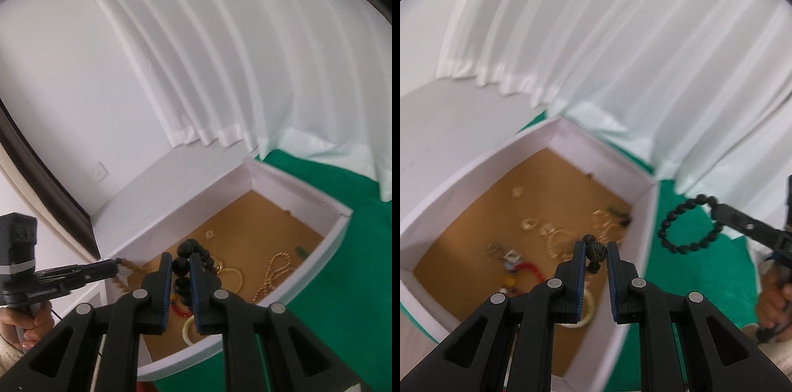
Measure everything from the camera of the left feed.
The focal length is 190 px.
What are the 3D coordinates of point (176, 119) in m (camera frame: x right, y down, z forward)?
(-0.092, -0.389, 0.882)

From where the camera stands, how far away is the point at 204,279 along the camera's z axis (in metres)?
0.093

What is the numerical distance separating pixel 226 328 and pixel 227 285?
1.044 feet

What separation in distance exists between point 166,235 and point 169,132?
2.195 feet

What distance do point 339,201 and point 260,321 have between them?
0.441 m

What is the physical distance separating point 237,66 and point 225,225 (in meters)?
0.482

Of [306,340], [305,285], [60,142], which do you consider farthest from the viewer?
[60,142]

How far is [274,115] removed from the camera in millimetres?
496

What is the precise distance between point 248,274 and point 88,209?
858mm

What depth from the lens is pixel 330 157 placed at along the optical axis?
1.443 ft

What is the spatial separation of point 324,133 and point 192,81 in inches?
20.99

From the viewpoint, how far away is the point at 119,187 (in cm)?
93.1

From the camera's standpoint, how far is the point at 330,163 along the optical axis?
1.468ft

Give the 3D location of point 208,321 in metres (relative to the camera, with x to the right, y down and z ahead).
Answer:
(0.006, 0.052, 0.065)

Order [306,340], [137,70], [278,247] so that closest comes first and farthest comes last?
[306,340] → [278,247] → [137,70]

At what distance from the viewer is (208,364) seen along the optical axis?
0.225 meters

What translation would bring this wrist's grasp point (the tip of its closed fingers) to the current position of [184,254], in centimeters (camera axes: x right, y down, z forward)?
(0.2, -0.4, 0.2)

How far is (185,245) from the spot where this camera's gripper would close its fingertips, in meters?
0.010

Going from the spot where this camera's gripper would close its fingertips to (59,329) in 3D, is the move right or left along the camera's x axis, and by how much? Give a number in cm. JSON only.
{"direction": "left", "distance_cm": 4.5}

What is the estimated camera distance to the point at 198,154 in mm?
854

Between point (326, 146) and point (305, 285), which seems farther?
point (326, 146)

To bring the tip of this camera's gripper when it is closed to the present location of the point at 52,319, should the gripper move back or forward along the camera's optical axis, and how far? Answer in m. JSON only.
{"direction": "forward", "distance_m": 0.021}

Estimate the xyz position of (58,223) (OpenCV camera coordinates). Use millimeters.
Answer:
(-560, 107, 605)

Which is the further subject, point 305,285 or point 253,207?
point 253,207

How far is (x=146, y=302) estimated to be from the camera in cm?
7.2

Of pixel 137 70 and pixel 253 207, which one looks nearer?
pixel 253 207

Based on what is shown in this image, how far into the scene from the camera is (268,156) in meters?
0.597
